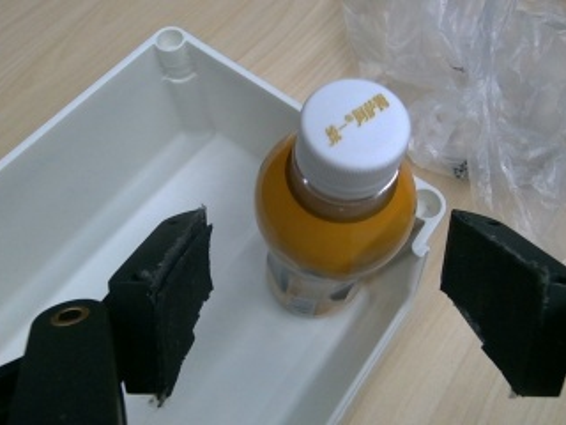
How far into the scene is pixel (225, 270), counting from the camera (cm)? 25.5 cm.
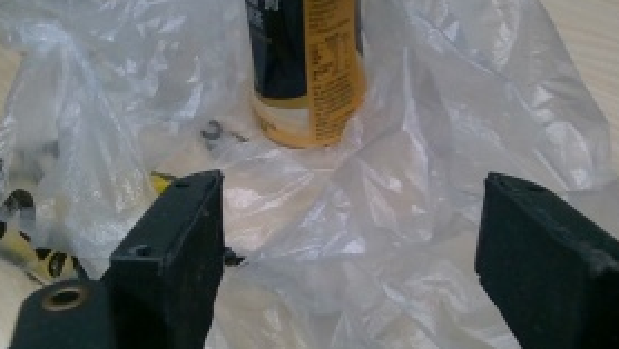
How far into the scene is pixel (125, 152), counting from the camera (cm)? 18.7 cm.
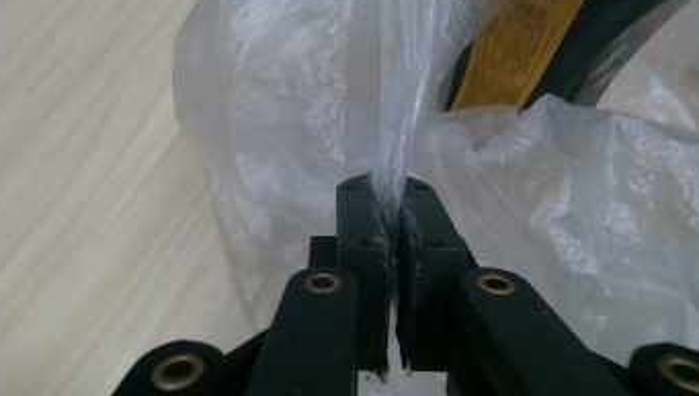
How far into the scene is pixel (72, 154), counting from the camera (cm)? 20.6 cm.
